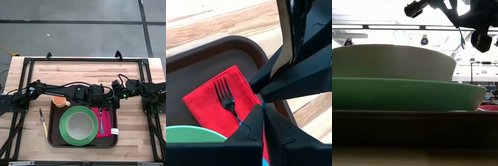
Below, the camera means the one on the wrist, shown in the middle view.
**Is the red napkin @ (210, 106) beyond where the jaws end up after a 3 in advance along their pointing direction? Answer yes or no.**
yes

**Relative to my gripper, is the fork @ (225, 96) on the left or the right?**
left

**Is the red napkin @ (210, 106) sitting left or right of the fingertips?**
left

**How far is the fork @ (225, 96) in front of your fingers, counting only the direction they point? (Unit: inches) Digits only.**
6.5

